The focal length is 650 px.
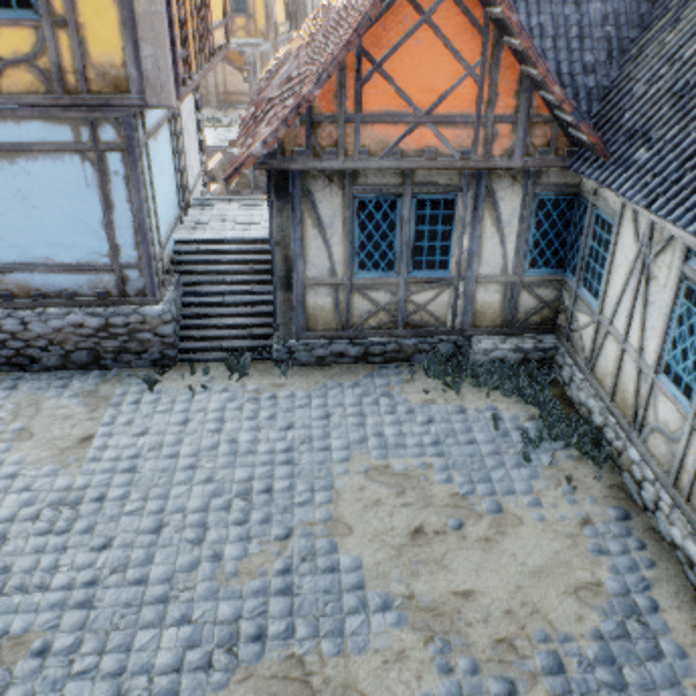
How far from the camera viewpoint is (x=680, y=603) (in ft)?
21.9

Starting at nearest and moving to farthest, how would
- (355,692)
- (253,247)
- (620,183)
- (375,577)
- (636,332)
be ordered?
(355,692) → (375,577) → (620,183) → (636,332) → (253,247)

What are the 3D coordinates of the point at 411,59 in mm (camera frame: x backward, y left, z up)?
(-7994, -817, 3663)

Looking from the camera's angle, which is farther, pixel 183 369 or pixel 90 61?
pixel 183 369

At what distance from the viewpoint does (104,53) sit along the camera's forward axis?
8469 millimetres

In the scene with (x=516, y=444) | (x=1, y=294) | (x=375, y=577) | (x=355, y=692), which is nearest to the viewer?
(x=355, y=692)

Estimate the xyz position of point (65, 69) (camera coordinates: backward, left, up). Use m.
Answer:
(-8.54, 3.74, 3.72)

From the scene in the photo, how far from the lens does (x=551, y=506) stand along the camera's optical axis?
7.86 meters

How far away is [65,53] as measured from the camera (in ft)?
27.7

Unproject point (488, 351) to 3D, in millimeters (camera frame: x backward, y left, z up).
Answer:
(-10304, -2264, -26)

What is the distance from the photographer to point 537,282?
10.2 meters

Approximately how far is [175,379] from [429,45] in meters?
6.13

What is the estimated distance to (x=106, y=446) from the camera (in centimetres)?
884

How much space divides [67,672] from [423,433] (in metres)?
4.98

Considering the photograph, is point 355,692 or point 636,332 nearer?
point 355,692

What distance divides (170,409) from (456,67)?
6150 mm

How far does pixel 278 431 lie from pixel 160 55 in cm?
532

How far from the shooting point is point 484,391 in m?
9.97

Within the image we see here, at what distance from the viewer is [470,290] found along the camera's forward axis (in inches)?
402

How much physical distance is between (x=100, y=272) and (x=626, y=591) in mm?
8248

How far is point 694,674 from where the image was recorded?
602 centimetres

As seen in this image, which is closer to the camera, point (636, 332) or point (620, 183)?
point (620, 183)

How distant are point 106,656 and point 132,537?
1.46 m
